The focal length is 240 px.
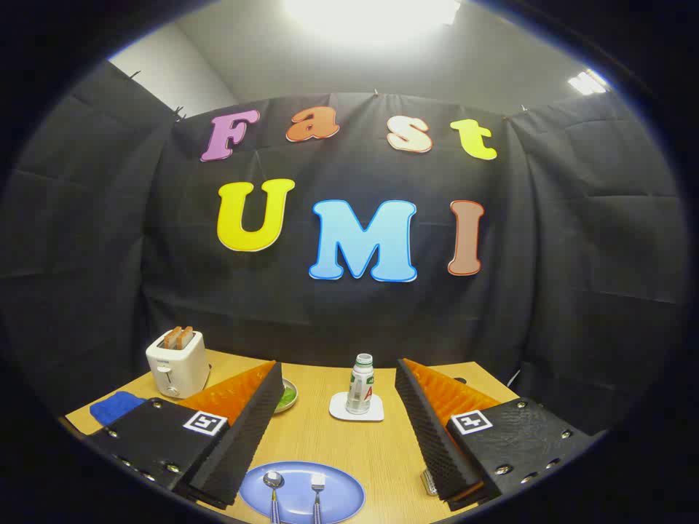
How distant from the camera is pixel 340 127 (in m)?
0.72

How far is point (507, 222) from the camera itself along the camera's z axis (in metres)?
0.73

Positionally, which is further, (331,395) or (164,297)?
(164,297)

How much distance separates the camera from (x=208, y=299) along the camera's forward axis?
705 millimetres

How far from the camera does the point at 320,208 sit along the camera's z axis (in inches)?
28.29

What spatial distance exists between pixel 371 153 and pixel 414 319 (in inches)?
25.88

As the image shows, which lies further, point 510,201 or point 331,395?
point 510,201

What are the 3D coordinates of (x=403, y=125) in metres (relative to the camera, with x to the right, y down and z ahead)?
(0.207, -0.590, 0.722)

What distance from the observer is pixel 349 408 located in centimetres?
44.8

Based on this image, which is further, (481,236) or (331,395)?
(481,236)

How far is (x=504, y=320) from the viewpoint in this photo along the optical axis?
729 millimetres

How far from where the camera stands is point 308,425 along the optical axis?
1.280 feet

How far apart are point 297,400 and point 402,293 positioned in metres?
0.48

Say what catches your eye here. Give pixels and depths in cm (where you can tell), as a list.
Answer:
- white toaster (178,362): 35.0 cm
- fork (317,483)
- white coaster (341,409): 46.6 cm
- spoon (273,482)
- wooden table (316,437): 35.1 cm
- blue cloth (114,406)

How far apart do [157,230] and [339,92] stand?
989 mm

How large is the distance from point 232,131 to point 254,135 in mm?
117

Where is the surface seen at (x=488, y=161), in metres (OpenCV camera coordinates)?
(0.555, -0.459, 0.729)

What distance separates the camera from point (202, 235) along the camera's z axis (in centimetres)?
70.5
